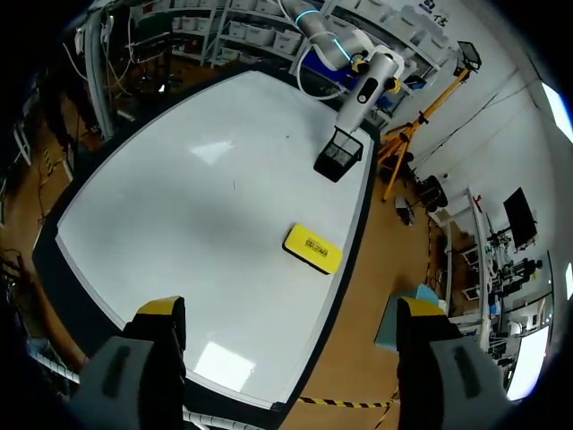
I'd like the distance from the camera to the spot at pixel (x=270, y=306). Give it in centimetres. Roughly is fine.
29cm from the camera.
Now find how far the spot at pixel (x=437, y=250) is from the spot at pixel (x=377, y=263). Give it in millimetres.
My estimate is 1243mm.
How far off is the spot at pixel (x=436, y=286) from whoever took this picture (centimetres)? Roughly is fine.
The depth is 160cm.
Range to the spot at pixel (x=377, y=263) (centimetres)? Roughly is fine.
Around 142cm.
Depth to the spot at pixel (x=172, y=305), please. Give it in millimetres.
Depth: 73mm.
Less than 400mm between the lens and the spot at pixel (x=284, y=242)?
Yes
